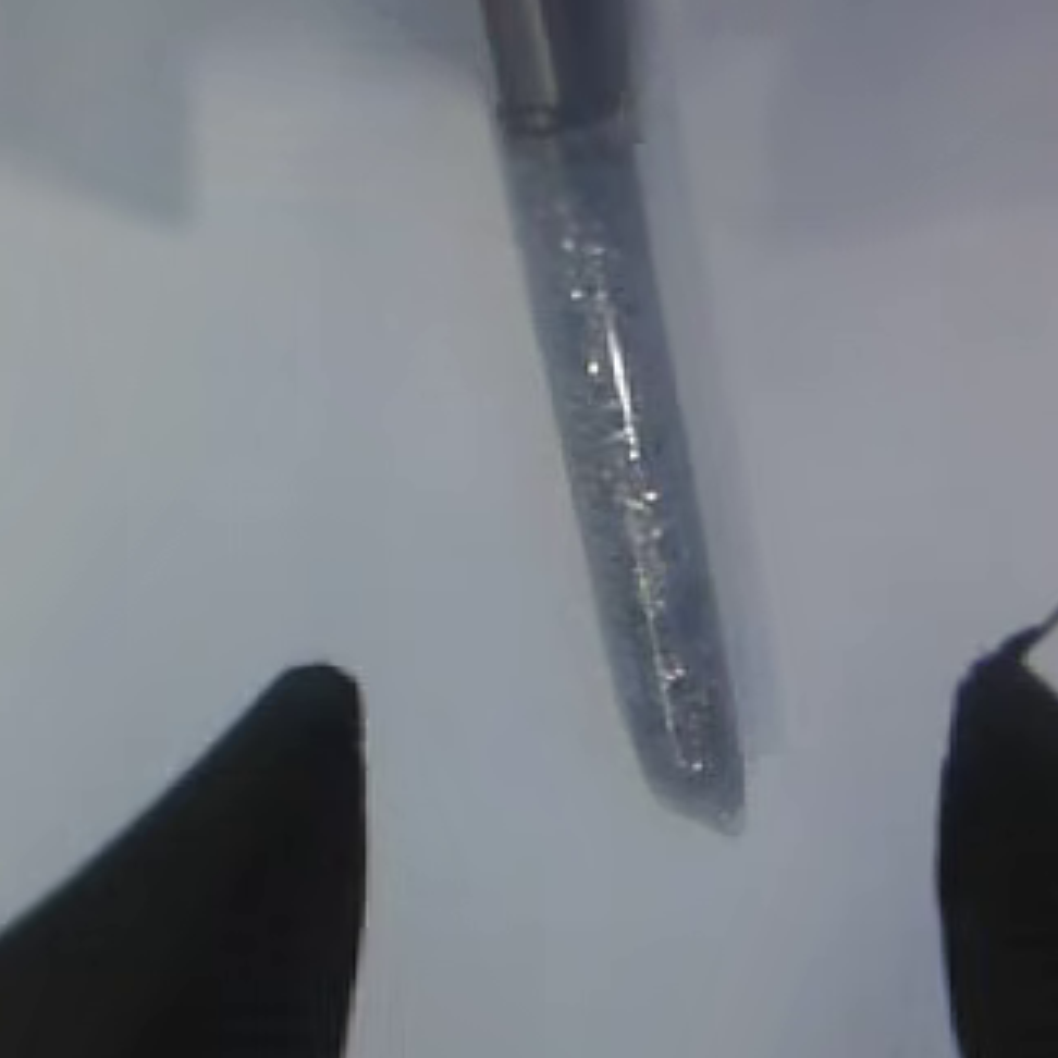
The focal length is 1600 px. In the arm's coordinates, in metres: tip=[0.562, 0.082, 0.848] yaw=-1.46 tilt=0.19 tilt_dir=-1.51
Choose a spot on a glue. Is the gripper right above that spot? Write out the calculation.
Glue: pixel (609, 439)
Where the gripper would land: (527, 375)
Offset right in the picture ≈ 0.009 m
Offset up in the picture ≈ -0.004 m
Picture right, in the arm's axes = (cos(yaw), sin(yaw)) = (cos(-1.46), sin(-1.46)) = (0.111, -0.994)
Picture up, in the arm's axes = (-sin(yaw), cos(yaw)) = (0.994, 0.111)
Move = offset right × picture right + offset up × picture up = 0.009 × (0.111, -0.994) + (-0.004) × (0.994, 0.111) = (-0.003, -0.009) m
Target = tip + move = (0.562, 0.082) + (-0.003, -0.009) = (0.559, 0.073) m
Distance to move = √((-0.003)² + (-0.009)²) = 0.009 m
Lined up (within 0.02 m)? 0.009 < 0.02, so yes
